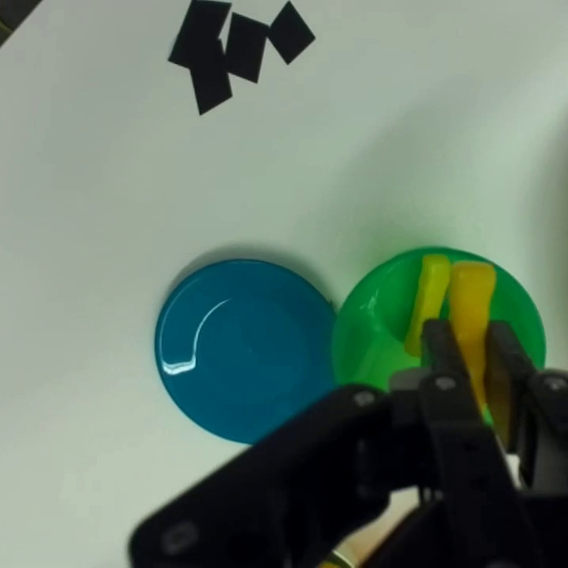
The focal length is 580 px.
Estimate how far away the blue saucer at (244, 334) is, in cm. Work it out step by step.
Real size: about 9.7 cm
Opposite edges: (170, 394), (318, 292)
Size in the image = sqrt((318 - 170)^2 + (394 - 292)^2) = 180 px
Distance = focal length * real size / size in the image = 580 * 9.7 / 180 = 31.3 cm
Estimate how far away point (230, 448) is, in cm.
32.0
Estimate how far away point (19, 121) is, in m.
0.288
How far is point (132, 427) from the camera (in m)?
0.321
